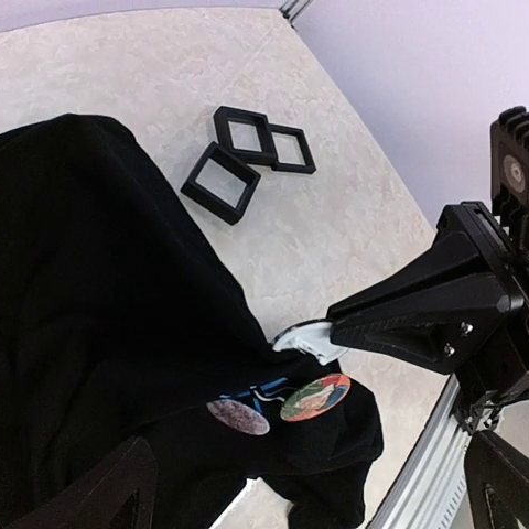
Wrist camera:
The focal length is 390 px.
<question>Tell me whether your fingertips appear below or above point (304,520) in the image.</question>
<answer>above</answer>
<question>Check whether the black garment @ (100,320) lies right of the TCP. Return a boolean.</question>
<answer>false</answer>
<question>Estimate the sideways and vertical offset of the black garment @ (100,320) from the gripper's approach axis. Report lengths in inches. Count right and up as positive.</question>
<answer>[-6, -3]</answer>
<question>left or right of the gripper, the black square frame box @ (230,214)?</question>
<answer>left</answer>
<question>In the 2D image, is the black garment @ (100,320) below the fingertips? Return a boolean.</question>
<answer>false</answer>
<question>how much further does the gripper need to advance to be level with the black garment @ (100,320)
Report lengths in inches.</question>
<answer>7</answer>
